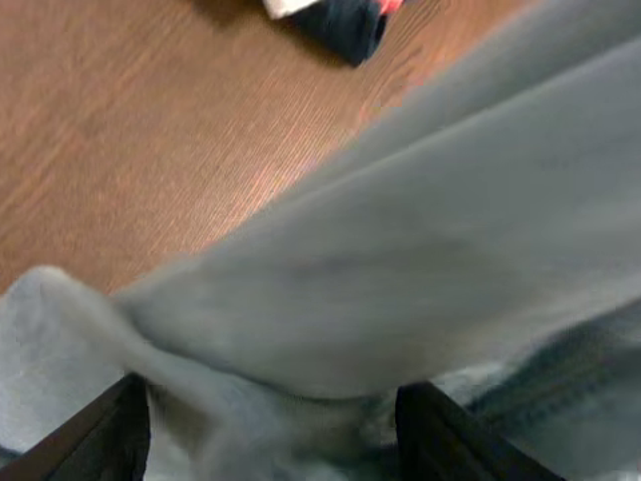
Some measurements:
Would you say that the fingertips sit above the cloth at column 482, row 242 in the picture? no
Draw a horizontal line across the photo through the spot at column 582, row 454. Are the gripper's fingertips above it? yes
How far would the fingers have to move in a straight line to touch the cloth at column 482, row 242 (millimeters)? 55 mm
